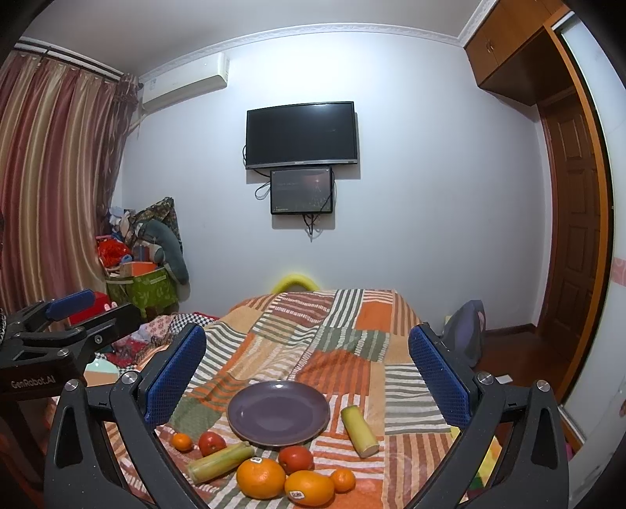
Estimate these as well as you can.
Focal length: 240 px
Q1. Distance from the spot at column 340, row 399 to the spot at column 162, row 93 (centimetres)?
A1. 228

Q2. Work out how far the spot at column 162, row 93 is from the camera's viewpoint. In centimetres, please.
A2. 138

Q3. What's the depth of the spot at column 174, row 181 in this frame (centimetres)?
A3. 162

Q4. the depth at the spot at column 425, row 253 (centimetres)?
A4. 146

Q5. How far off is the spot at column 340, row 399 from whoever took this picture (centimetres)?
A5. 42

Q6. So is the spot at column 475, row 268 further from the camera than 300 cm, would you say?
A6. no

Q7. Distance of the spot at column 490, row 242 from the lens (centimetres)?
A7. 137

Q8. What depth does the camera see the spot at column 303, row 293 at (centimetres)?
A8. 91

